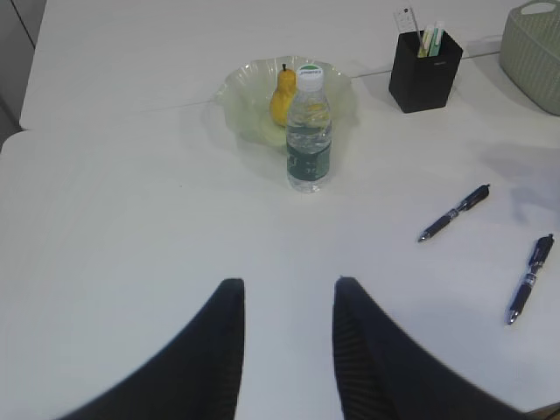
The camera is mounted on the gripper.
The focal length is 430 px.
How much further along its pointing direction must the tool tip go to reach the level of the bottle?
Around 41.7 cm.
how far sideways is the bottle from the tool tip
Right: 2.9 cm.
